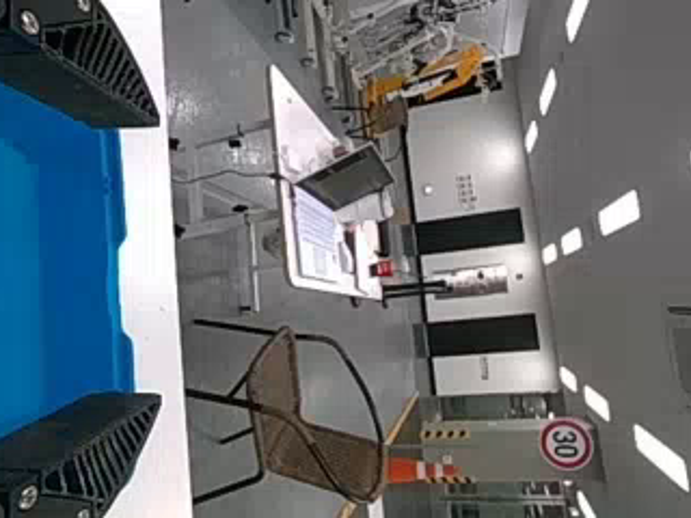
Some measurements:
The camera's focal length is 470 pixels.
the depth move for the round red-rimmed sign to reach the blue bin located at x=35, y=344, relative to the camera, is closer
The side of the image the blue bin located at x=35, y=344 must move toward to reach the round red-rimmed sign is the right.
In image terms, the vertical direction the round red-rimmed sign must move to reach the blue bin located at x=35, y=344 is up.
